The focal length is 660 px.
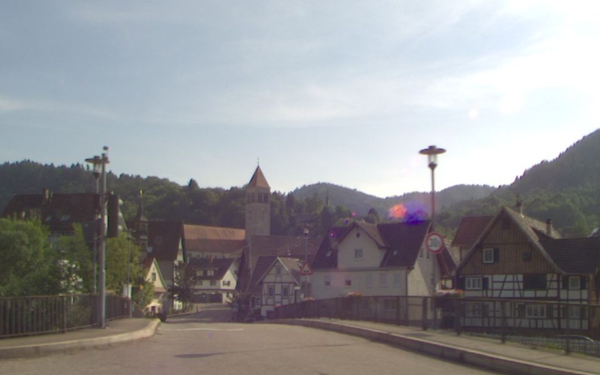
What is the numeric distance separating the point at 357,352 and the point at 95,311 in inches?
311

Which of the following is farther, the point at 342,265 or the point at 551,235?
the point at 342,265

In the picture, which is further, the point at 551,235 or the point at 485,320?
the point at 551,235

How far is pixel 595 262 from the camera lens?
58504mm

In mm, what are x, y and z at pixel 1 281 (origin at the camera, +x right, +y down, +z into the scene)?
(-25488, 7633, 55265)

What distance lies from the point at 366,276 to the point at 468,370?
2400 inches

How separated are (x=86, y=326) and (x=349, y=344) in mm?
6920

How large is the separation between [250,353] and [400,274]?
57.2 meters

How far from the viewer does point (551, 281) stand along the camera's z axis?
197ft

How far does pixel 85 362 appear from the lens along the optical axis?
12.0 m

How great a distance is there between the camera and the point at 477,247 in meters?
63.9

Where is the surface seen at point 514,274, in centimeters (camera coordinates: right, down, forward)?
(1981, 777, 6184)

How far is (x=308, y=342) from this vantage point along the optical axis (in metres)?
16.6

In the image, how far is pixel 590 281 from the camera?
5847 cm

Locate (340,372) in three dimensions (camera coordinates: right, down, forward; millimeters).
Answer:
(666, 2931, 10762)

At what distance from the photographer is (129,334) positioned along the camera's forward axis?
16.3m

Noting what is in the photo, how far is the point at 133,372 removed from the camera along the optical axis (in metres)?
10.7

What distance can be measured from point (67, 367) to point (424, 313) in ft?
33.8

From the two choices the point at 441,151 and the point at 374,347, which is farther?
the point at 441,151

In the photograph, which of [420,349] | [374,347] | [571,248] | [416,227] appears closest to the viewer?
[420,349]

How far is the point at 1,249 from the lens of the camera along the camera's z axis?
199ft

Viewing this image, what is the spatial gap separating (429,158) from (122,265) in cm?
4352

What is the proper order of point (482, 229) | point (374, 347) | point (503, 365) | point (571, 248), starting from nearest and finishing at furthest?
point (503, 365)
point (374, 347)
point (571, 248)
point (482, 229)
